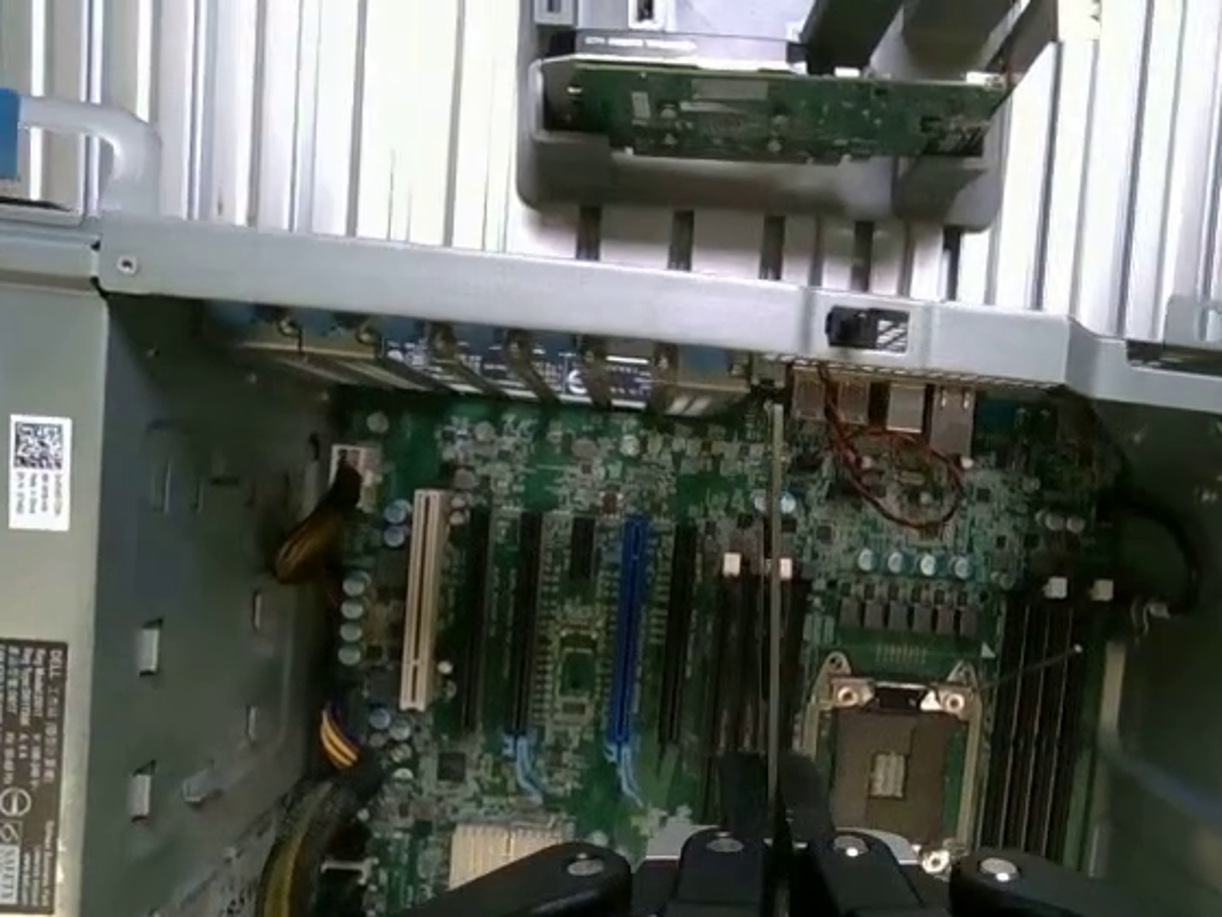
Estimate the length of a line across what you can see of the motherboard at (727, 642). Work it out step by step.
Real size ≈ 27.5 cm
Opposite edges: (334, 656), (1002, 633)
Size in pixels = √((1002 − 334)² + (656 − 633)²) = 668 px
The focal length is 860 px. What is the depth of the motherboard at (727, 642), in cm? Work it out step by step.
Distance from the camera = focal length × real size / size in pixels = 860 × 27.5 / 668 = 35.4 cm
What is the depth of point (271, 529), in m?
0.293
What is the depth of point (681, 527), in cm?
34.9
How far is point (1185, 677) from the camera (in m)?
0.326
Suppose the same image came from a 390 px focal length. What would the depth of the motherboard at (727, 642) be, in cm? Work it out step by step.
Distance from the camera = focal length × real size / size in pixels = 390 × 27.5 / 668 = 16.1 cm
